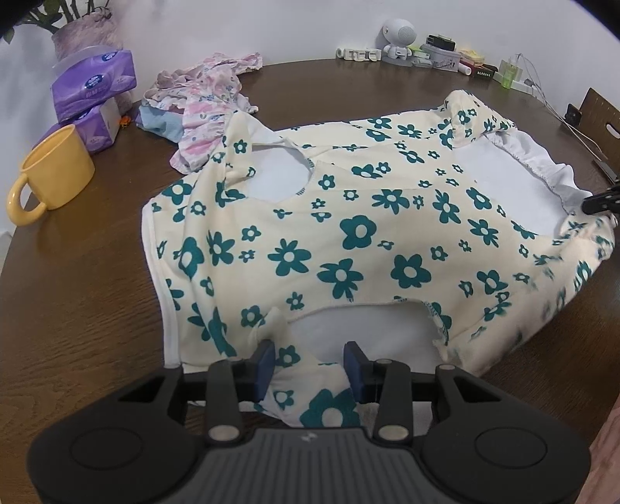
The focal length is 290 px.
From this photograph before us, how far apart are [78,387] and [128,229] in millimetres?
147

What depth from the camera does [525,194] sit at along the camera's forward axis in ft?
0.855

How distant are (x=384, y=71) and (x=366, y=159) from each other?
40.2cm

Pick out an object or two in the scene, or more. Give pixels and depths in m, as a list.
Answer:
- dark wooden table [85,295]: 0.187 m

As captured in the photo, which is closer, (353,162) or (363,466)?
(363,466)

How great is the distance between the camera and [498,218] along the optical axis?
0.758 feet

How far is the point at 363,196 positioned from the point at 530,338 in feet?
0.588

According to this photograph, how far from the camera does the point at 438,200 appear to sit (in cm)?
23.4

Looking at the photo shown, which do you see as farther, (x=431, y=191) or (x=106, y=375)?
(x=431, y=191)

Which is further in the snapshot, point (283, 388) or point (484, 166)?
point (484, 166)

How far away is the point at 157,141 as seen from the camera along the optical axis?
308 mm

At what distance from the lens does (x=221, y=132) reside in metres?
0.265

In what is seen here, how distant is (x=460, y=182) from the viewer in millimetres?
256

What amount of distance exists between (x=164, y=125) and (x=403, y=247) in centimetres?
31.2

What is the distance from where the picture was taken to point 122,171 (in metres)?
0.278

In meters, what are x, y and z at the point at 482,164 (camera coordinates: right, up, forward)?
(0.209, 0.141, 0.283)

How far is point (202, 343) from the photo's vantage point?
0.167m

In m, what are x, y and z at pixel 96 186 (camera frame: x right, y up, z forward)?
(-0.262, 0.115, 0.265)
